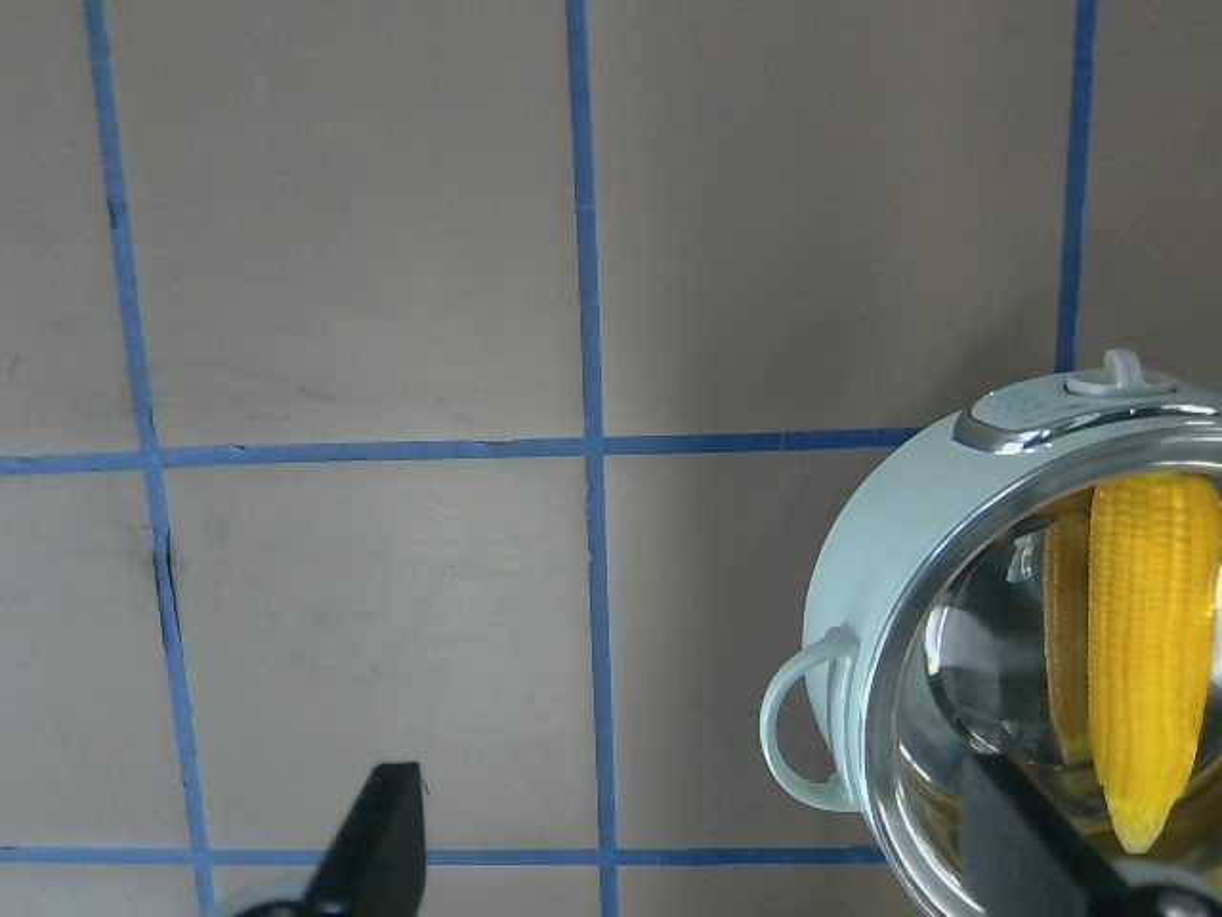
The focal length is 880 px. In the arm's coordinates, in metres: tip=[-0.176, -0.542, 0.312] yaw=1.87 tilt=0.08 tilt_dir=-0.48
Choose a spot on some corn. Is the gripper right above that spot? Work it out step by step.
Corn: pixel (1156, 520)
Going straight down, the gripper lands at: (671, 476)
Error right in the picture ~ 0.201 m
Error up in the picture ~ -0.002 m
Picture right, in the arm's axes = (cos(yaw), sin(yaw)) = (cos(1.87), sin(1.87)) = (-0.295, 0.956)
Picture up, in the arm's axes = (-sin(yaw), cos(yaw)) = (-0.956, -0.295)
Move = error right * picture right + error up * picture up = 0.201 * (-0.295, 0.956) + (-0.002) * (-0.956, -0.295) = (-0.057, 0.193) m
New position = tip + move = (-0.176, -0.542) + (-0.057, 0.193) = (-0.233, -0.349) m
Length of the move = sqrt((-0.057)**2 + 0.193**2) = 0.201 m
Lined up (within 0.02 m)? 0.201 >= 0.02, so no
